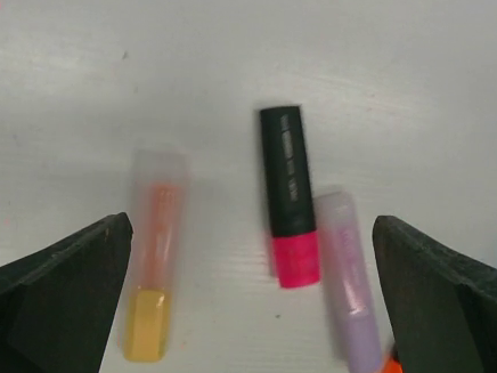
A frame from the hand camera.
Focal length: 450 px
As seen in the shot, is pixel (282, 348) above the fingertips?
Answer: No.
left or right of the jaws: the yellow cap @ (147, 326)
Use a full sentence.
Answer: Relative to the gripper, the yellow cap @ (147, 326) is on the left.
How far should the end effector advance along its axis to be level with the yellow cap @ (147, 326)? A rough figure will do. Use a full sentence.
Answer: Along the tool axis, the yellow cap @ (147, 326) sits beyond the tool tip by 7 mm.
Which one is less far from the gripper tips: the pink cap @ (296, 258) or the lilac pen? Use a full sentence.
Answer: Weighing the pink cap @ (296, 258) against the lilac pen, the one closer to the hand is the pink cap.
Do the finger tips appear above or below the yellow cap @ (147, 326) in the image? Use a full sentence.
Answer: The finger tips appear above the yellow cap @ (147, 326) in the image.
